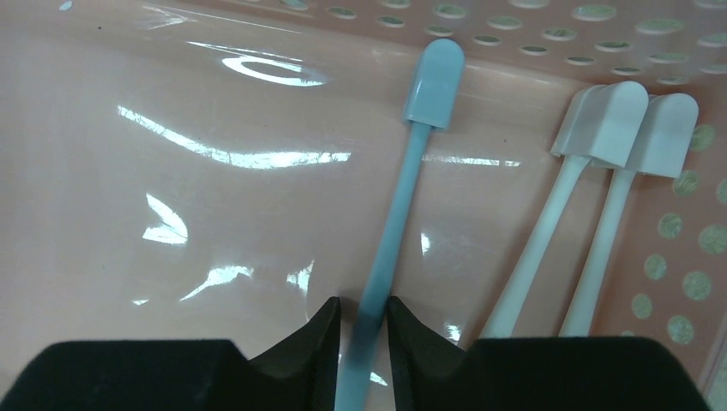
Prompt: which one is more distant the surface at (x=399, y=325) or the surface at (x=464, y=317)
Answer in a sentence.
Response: Out of the surface at (x=399, y=325) and the surface at (x=464, y=317), the one further from the camera is the surface at (x=464, y=317).

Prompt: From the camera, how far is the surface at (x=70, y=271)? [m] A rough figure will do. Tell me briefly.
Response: From the lens, the surface at (x=70, y=271) is about 0.15m away.

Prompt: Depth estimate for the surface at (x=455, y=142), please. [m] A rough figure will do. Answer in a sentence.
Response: Along the camera's viewing axis, the surface at (x=455, y=142) is 0.14m out.

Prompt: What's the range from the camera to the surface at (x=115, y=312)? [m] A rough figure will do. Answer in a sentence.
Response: The photo places the surface at (x=115, y=312) at a depth of 0.15m.

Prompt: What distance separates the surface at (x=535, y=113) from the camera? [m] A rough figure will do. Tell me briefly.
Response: The surface at (x=535, y=113) is at a depth of 0.14m.

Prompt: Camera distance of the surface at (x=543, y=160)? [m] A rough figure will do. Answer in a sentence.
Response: The z-distance from the camera to the surface at (x=543, y=160) is 0.14m.

